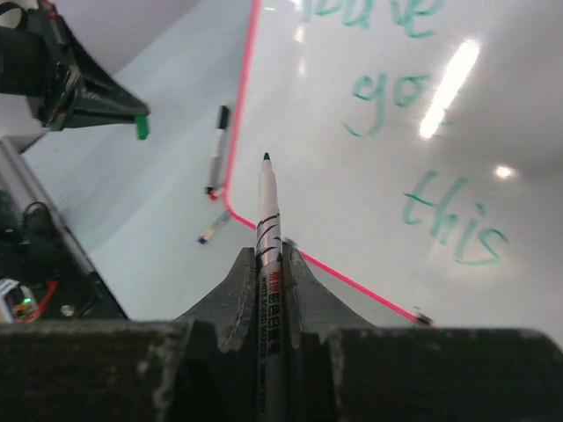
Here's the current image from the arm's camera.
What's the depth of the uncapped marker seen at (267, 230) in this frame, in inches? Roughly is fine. Looks like 6in.
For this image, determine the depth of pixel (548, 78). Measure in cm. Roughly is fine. About 24cm.
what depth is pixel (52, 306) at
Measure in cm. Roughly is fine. 48cm.
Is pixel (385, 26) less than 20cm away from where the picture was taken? nope
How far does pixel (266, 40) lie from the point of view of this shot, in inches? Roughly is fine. Depth: 14in.
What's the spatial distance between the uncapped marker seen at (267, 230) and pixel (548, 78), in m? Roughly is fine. It's about 0.22m.
